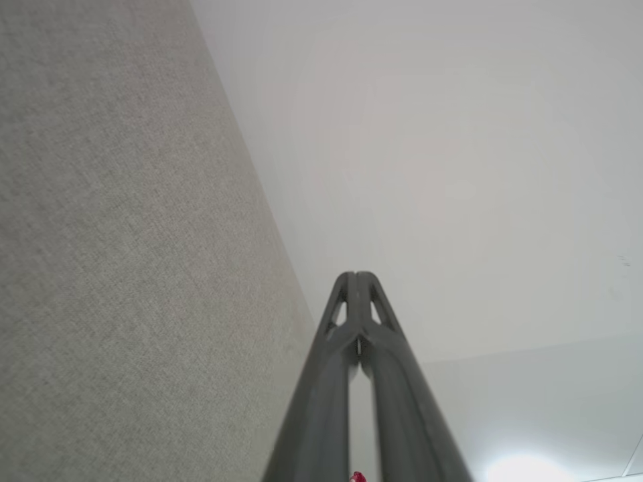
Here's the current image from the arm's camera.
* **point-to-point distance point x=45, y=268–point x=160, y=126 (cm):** 13.4
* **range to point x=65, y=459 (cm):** 16.1
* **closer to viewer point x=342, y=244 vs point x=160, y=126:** point x=160, y=126
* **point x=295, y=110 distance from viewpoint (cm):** 55.1
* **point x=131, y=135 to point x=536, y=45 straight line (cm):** 51.7
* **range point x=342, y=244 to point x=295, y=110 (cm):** 27.5
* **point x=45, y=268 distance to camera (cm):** 16.5
